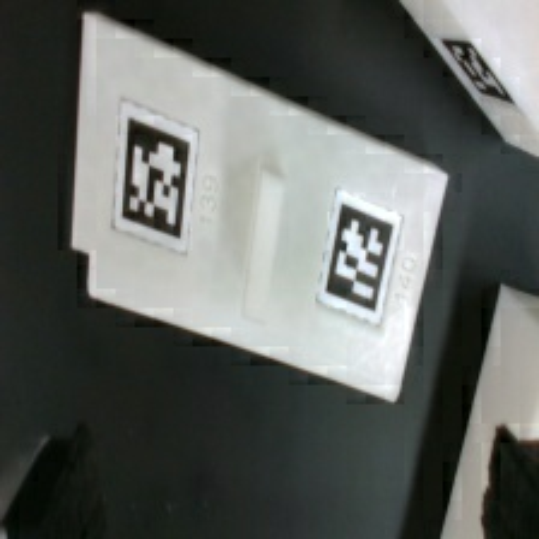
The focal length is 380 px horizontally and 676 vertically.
What's the physical length of the small white tagged block @ (x=210, y=203)? (Unit: centimetres)
12.3 cm.

